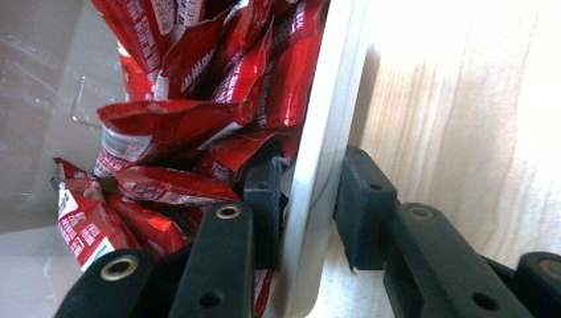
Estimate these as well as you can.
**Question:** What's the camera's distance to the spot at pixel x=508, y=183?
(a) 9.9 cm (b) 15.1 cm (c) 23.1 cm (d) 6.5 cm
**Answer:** (a) 9.9 cm

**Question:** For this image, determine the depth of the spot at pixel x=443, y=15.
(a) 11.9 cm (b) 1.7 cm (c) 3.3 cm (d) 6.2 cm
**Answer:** (a) 11.9 cm

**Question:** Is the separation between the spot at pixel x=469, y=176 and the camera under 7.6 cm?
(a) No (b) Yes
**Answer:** (a) No

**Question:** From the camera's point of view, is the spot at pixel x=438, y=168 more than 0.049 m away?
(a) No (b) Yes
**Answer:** (b) Yes

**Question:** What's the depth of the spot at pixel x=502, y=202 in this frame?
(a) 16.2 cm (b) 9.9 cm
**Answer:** (b) 9.9 cm

